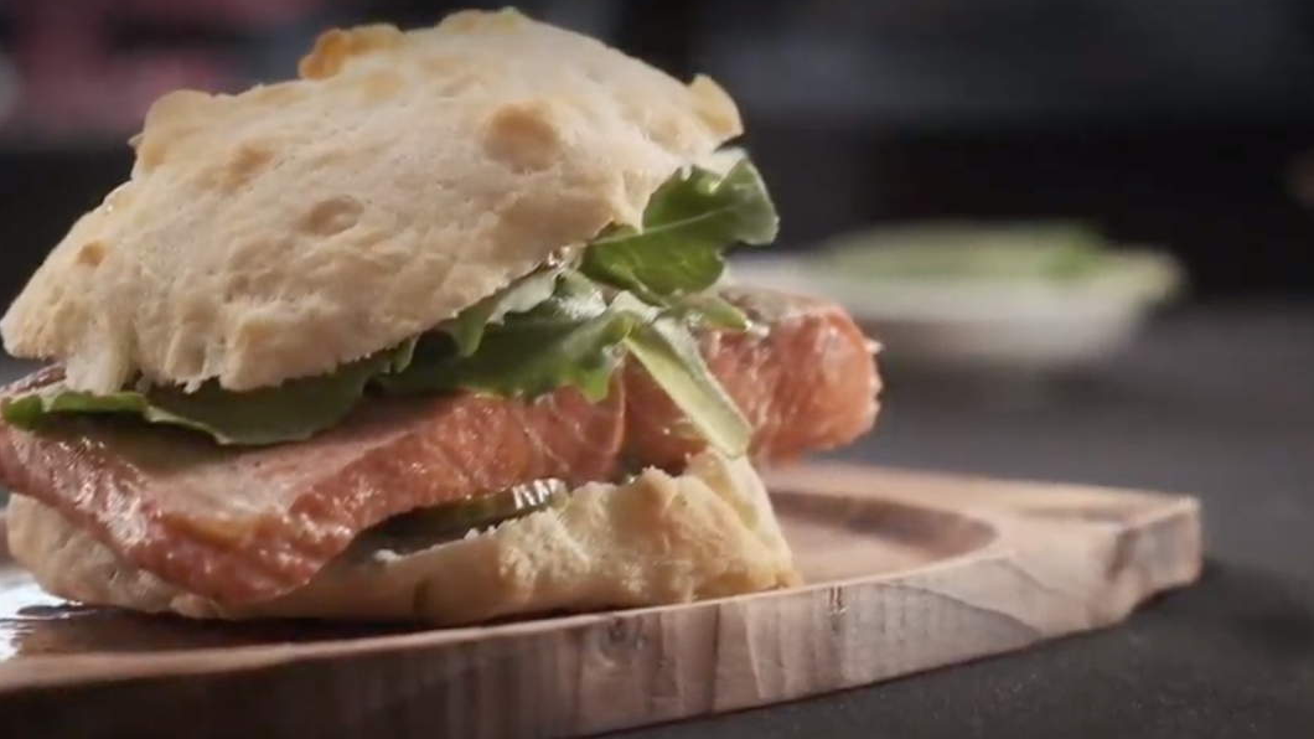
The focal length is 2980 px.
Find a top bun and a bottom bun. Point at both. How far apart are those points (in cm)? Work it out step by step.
Top bun: pixel (360, 202), depth ≈ 43.1 cm
Bottom bun: pixel (481, 566), depth ≈ 42.7 cm
Difference in the image plane ≈ 5.5 cm
Depth difference = 43.1 − 42.7 = 0.4 cm
Total distance = √(difference in the image plane² + depth difference²) = √(5.5² + 0.4²) = 5.5 cm
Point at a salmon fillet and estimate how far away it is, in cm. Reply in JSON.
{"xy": [397, 456], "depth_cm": 42.0}
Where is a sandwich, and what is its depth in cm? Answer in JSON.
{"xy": [414, 344], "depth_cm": 42.7}
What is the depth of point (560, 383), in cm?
43.4
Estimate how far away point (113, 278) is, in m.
0.450
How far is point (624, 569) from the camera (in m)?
0.442
